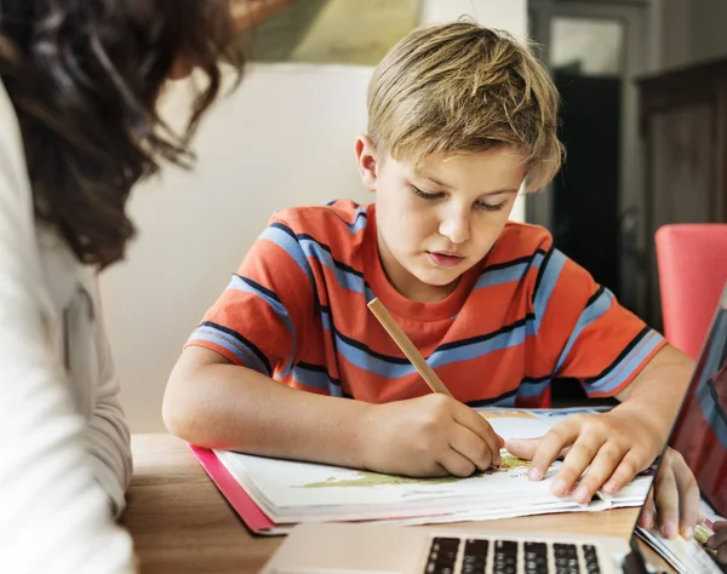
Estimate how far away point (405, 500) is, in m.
0.578
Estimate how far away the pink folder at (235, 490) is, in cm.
57.9
